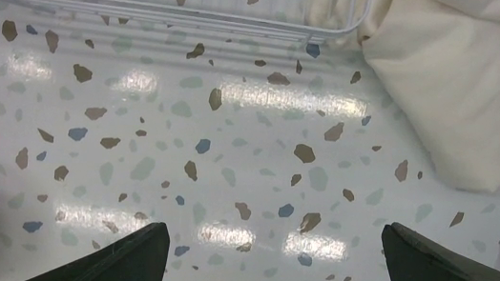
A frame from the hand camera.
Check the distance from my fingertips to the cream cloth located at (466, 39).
about 0.24 m

